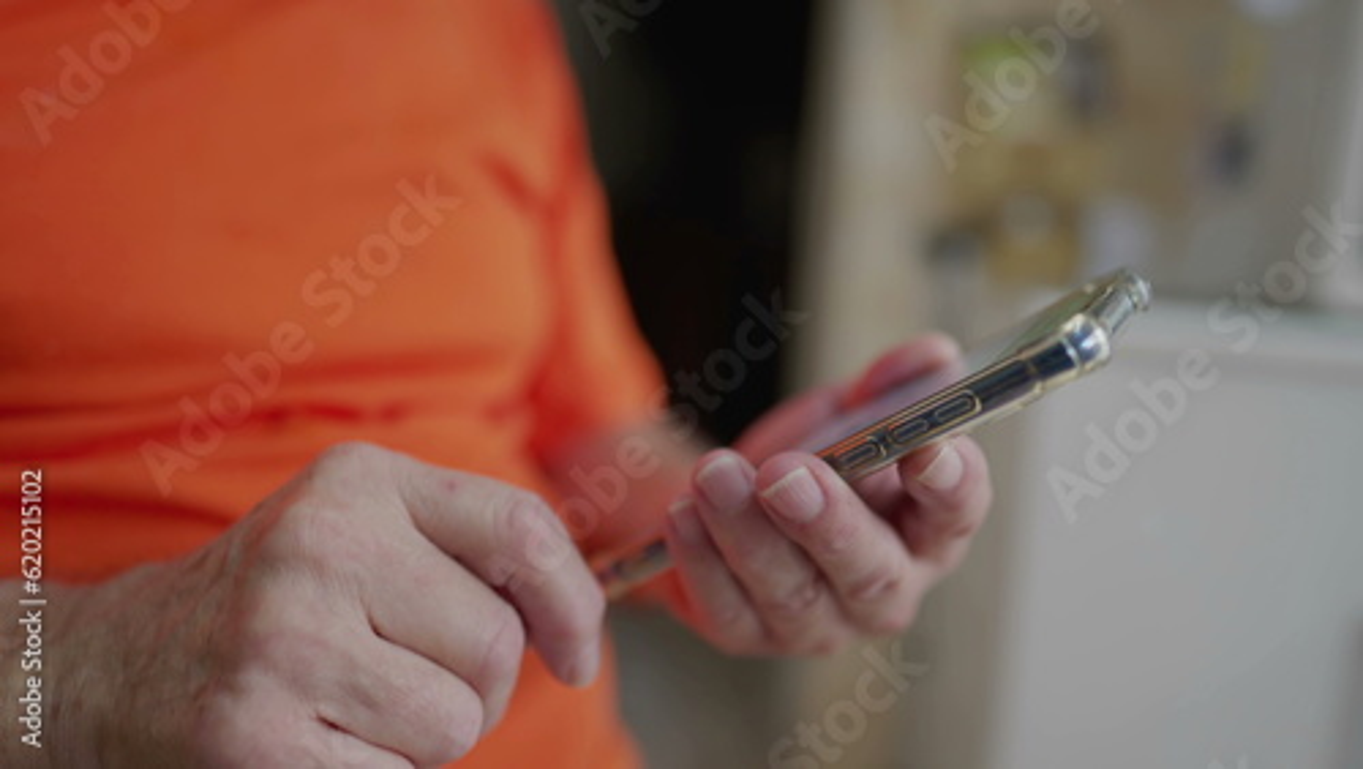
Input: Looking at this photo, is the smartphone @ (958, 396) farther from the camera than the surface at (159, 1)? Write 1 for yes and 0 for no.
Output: 0
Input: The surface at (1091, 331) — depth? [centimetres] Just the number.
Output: 34.3
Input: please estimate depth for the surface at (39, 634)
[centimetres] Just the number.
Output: 38.9
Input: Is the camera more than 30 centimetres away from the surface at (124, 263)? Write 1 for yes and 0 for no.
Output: 1
